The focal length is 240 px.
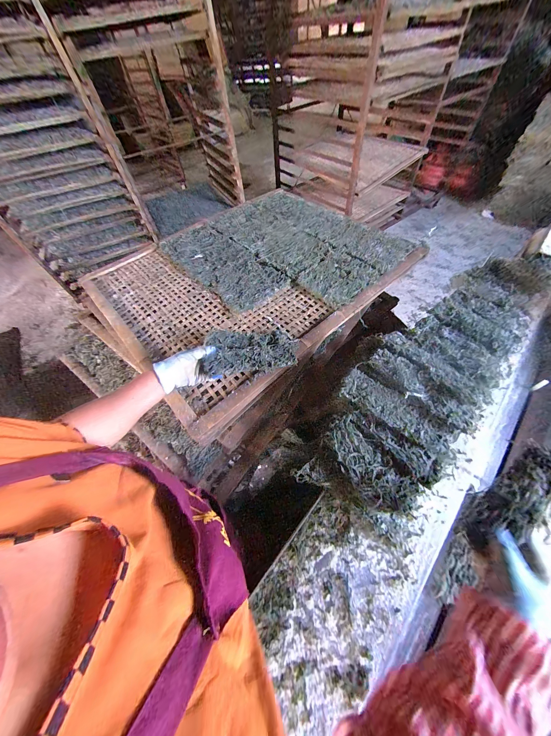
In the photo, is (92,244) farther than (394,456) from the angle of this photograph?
Yes

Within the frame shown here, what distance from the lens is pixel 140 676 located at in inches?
6.12

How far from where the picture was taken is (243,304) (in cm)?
69.7

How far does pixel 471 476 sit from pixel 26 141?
2771mm

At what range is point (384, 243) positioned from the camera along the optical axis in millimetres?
855

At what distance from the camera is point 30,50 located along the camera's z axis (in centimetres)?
134.1

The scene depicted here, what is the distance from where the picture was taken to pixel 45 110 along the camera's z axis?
1454mm

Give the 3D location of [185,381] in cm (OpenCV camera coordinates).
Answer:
(-19.7, 2.9, 51.4)

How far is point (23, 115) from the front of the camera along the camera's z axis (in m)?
1.426

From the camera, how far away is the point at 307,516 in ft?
1.562

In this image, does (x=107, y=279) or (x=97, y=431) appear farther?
(x=107, y=279)

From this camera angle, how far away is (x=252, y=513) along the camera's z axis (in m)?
0.545

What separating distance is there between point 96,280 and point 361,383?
97.2 cm

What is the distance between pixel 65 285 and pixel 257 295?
2389 millimetres

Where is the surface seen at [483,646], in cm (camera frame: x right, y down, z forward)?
(22.4, 30.0, 25.4)

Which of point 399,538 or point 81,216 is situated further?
point 81,216

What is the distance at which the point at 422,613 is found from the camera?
16.74 inches

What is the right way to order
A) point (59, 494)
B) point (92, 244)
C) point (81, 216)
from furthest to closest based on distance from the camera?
point (92, 244) > point (81, 216) > point (59, 494)

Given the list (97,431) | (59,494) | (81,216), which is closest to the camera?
(59,494)

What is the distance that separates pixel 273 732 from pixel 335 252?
3.127ft

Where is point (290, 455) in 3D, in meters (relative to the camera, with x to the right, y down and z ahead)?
(0.040, 0.227, 0.615)

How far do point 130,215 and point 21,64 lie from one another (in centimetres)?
82.2

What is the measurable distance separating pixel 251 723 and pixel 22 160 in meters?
2.740
